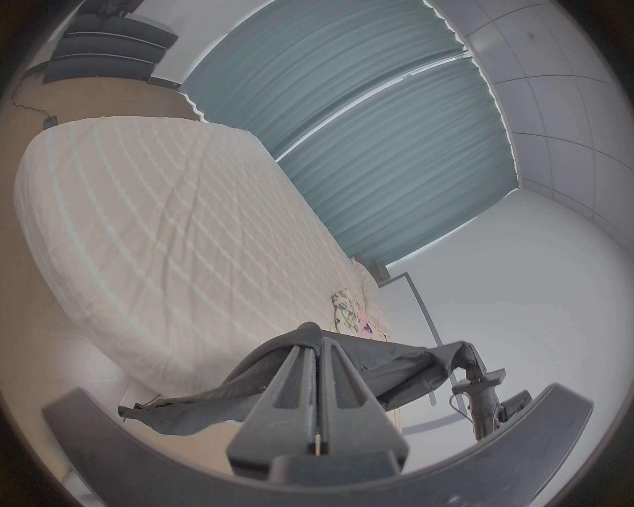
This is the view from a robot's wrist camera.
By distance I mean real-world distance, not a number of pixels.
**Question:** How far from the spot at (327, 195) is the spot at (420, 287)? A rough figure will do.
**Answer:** Around 137 centimeters.

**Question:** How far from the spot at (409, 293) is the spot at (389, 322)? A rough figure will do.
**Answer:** Around 39 centimeters.

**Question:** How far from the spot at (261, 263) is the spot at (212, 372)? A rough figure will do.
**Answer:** Around 38 centimeters.

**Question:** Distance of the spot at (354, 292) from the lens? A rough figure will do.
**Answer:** The depth is 128 centimeters.

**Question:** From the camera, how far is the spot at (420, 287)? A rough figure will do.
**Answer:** Roughly 156 centimeters.

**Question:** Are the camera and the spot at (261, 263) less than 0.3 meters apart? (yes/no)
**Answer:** No

